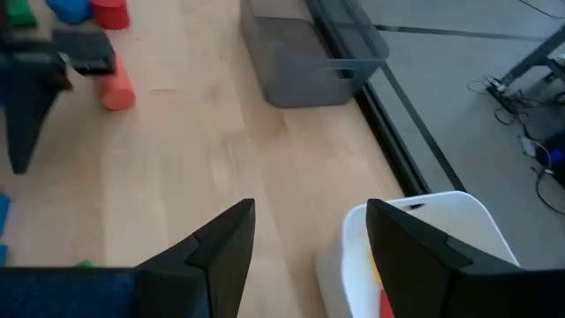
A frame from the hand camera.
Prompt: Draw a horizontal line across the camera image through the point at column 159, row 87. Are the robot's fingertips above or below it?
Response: In the camera image, the robot's fingertips are below the point at column 159, row 87.

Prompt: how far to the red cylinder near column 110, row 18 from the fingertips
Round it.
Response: The red cylinder near column 110, row 18 is located 0.36 metres from the end effector's fingertips.

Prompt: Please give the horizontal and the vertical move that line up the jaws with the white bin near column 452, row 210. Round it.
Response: Aligning the claw with the white bin near column 452, row 210 in the gripper's own frame takes 0.14 metres right and 0.07 metres down.

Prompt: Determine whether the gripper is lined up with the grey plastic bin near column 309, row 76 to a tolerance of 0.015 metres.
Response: No.

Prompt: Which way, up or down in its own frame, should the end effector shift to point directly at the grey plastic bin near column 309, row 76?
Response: In gripper coordinates, the vertical direction toward the grey plastic bin near column 309, row 76 is up.

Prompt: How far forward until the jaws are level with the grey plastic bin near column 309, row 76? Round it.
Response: For the fingertips to be even with the grey plastic bin near column 309, row 76, the arm must advance 0.22 metres.

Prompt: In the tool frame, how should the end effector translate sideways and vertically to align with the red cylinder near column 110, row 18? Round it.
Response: To center the red cylinder near column 110, row 18 on the tool axis, the gripper moves 0.22 metres left and 0.09 metres up.

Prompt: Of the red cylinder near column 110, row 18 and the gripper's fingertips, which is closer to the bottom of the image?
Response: The gripper's fingertips are closer to the bottom edge than the red cylinder near column 110, row 18.

